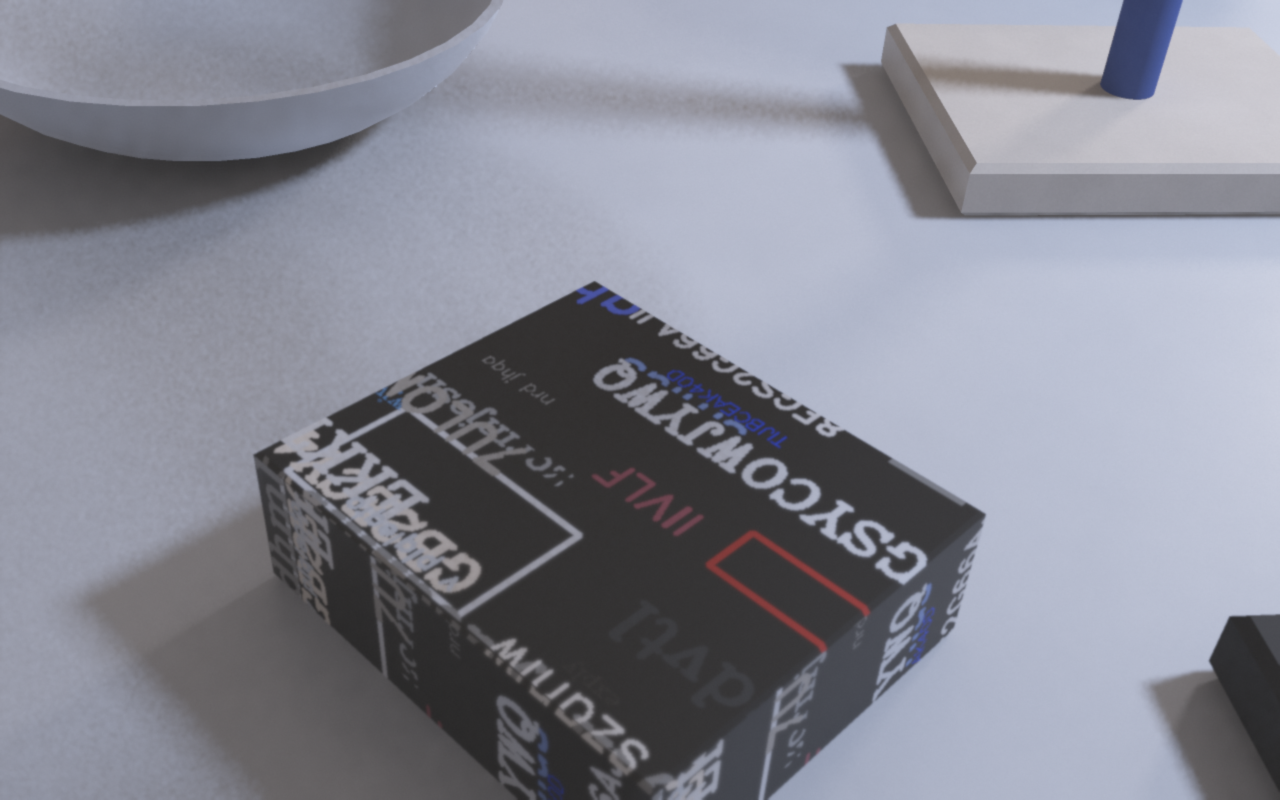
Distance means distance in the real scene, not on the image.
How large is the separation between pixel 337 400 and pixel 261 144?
3.13 inches

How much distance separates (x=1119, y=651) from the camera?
0.229 meters

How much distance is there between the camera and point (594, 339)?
0.244m

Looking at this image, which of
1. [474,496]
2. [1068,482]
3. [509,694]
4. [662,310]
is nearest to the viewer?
[509,694]

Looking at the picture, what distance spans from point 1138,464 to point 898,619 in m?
0.089

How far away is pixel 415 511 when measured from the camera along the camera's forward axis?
0.676ft

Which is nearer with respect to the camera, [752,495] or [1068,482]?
[752,495]

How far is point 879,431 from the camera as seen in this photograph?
0.893 ft

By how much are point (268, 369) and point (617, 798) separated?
13.9 centimetres

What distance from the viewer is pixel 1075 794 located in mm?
205

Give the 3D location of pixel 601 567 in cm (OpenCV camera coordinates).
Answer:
(-0.6, 2.5, 19.9)

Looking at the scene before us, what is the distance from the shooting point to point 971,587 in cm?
23.9

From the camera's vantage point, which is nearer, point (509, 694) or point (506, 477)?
point (509, 694)

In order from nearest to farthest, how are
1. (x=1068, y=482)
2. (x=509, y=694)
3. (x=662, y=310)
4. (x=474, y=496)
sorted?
(x=509, y=694)
(x=474, y=496)
(x=1068, y=482)
(x=662, y=310)

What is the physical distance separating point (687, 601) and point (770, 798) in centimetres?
3.4

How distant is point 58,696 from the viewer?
21.1cm

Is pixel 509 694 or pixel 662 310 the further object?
pixel 662 310

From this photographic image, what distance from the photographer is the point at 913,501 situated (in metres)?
0.213

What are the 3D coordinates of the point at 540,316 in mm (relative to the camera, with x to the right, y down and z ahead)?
(-18, -15, 248)

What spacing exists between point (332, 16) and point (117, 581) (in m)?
0.227

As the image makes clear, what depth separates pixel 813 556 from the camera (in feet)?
0.665

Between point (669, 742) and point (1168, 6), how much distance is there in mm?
265

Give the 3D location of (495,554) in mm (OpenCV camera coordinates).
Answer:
(-21, 23, 200)
